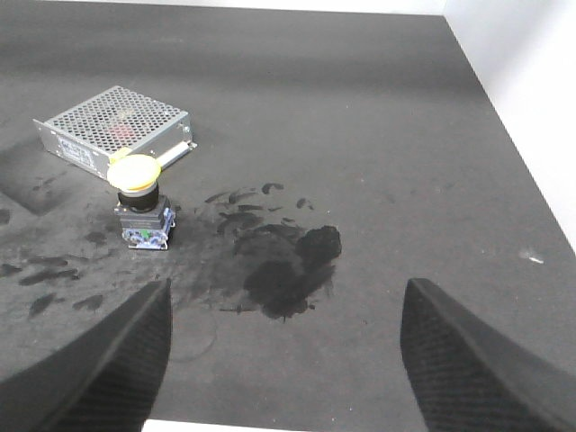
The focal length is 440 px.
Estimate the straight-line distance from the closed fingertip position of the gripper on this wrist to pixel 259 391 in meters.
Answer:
0.195

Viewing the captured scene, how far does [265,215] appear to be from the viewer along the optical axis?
41.3 cm

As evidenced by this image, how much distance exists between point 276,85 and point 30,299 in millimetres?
394

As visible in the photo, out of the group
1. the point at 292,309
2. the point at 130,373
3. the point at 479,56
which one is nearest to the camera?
the point at 130,373

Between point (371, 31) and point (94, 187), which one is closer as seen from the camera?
point (94, 187)

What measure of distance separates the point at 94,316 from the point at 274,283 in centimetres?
13.4

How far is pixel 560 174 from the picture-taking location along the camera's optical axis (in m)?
0.417

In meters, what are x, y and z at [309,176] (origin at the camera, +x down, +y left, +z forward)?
(-0.025, -0.022, 0.458)

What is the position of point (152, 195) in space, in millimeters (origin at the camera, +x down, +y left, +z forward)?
(-4, 105, 348)

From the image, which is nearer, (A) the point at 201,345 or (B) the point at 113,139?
(A) the point at 201,345

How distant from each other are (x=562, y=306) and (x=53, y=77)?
638mm

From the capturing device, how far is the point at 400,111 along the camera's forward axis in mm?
560

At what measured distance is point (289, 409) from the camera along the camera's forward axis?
0.928 ft

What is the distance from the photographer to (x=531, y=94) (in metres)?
0.477

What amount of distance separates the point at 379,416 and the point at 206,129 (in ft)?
1.177

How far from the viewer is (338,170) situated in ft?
1.534

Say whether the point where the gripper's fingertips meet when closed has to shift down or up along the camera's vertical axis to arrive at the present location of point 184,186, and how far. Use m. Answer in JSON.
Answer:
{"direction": "up", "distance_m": 0.044}

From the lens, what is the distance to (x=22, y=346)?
12.27 inches

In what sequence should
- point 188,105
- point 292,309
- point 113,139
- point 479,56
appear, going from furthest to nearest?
point 479,56 → point 188,105 → point 113,139 → point 292,309

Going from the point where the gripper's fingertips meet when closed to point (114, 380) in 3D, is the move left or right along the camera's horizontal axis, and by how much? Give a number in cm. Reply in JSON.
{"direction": "left", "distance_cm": 3.2}

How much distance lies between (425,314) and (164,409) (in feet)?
0.762

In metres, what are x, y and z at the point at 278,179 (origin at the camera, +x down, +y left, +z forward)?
(-0.022, 0.009, 0.454)

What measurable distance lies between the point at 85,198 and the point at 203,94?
0.222 meters

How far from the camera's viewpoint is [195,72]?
2.067 feet

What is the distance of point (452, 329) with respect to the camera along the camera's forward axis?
0.092 m

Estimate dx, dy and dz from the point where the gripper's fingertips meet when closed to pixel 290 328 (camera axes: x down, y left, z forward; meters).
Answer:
(0.062, -0.002, 0.205)

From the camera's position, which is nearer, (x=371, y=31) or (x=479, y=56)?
(x=479, y=56)
